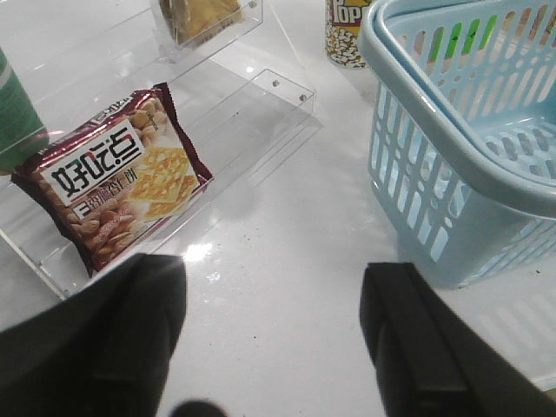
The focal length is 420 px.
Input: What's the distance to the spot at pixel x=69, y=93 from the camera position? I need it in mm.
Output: 575 millimetres
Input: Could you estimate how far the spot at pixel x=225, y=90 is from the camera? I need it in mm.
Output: 578 millimetres
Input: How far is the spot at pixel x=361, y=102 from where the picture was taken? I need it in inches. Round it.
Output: 22 inches
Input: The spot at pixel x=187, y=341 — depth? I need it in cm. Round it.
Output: 37 centimetres
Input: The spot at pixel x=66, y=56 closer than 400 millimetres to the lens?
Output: nope
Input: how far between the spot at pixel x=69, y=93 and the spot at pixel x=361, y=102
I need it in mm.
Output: 389 millimetres
